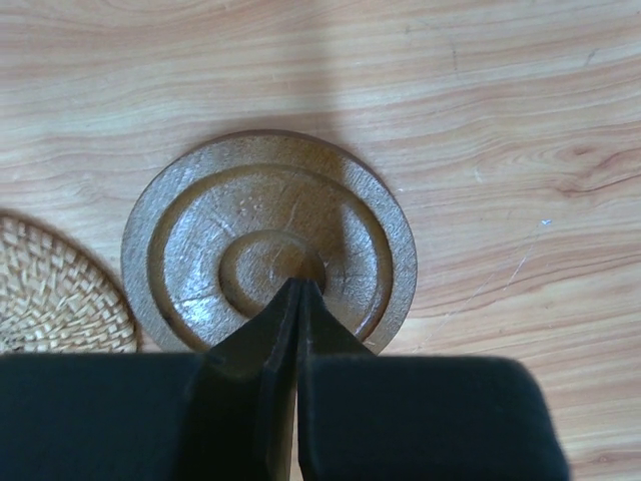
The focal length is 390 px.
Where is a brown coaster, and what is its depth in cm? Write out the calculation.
Location: (256, 209)
Opposite edges: (124, 239), (413, 242)
Apparent span = √((413 − 124)² + (242 − 239)²) = 289 px
Physical span ≈ 10.6 cm
Distance from the camera = focal length × physical span ÷ apparent span = 390 × 10.6 ÷ 289 = 14.3 cm
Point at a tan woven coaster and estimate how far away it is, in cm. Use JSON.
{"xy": [61, 306], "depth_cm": 15.3}
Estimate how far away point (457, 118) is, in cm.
13.3
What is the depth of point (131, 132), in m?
0.132
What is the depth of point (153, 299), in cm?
15.0
